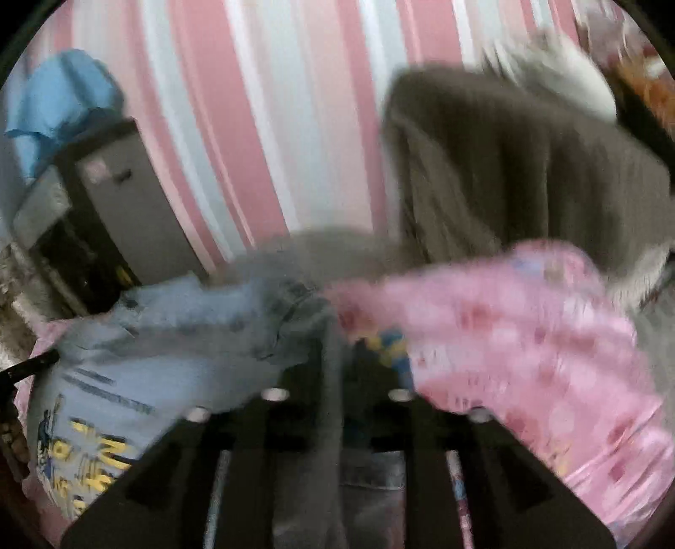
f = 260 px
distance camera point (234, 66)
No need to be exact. Close to 41 centimeters.
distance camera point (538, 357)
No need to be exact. Close to 14 centimeters.
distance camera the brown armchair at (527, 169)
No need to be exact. Close to 18 centimeters.
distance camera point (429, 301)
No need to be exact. Close to 20 centimeters.
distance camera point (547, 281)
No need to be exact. Close to 18 centimeters.
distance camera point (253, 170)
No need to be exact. Close to 60 centimeters.
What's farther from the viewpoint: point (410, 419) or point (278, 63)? Point (278, 63) is further away.
